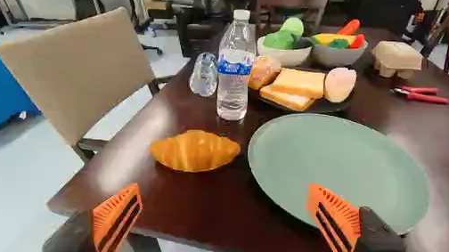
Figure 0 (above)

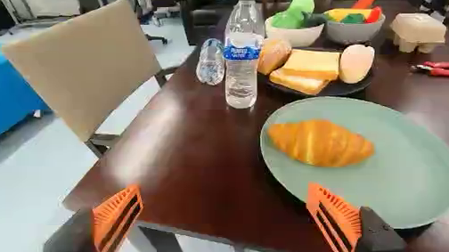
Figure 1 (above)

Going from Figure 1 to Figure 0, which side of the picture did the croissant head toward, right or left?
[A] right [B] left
[B] left
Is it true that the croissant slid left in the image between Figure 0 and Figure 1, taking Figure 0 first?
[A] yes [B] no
[B] no
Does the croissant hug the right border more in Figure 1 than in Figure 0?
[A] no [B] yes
[B] yes
